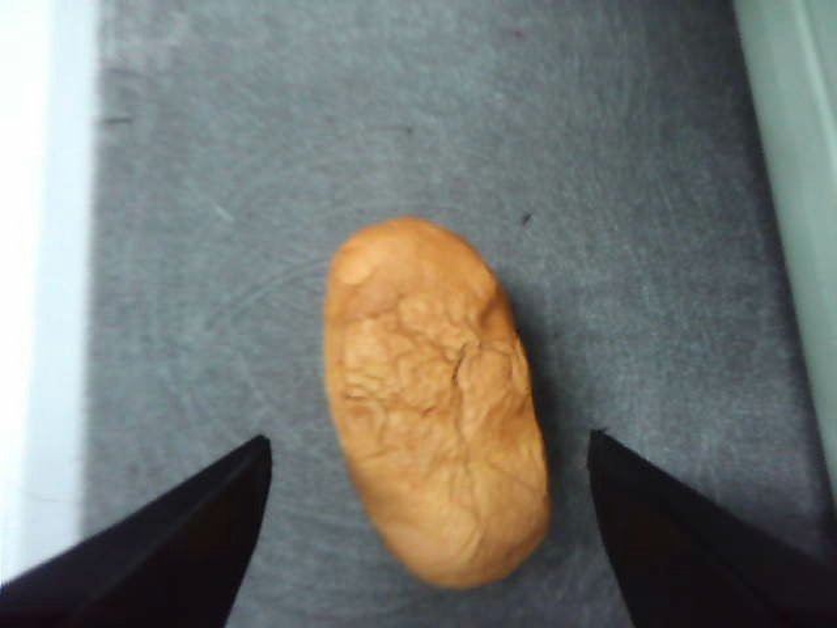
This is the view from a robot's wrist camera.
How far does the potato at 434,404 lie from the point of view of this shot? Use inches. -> about 5.4 in
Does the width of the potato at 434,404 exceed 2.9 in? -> no
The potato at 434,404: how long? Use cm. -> about 9.1 cm
